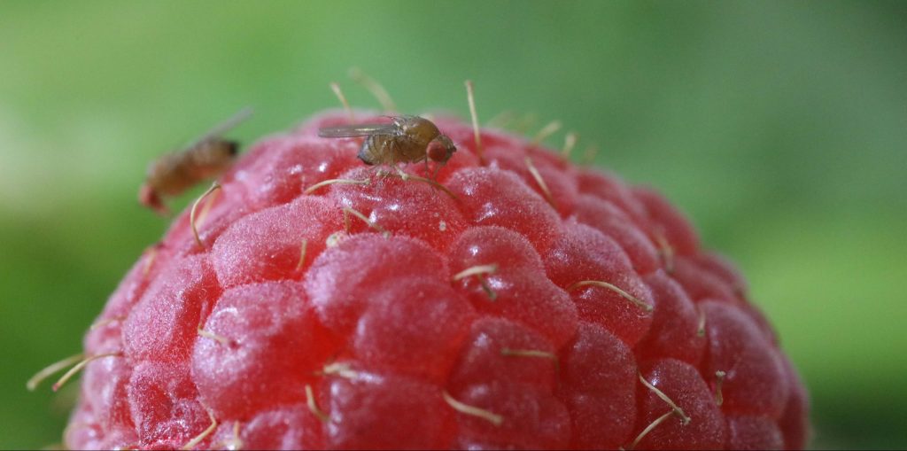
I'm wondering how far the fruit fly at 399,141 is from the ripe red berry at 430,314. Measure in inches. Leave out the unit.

0.2

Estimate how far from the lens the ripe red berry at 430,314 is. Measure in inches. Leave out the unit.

1.2

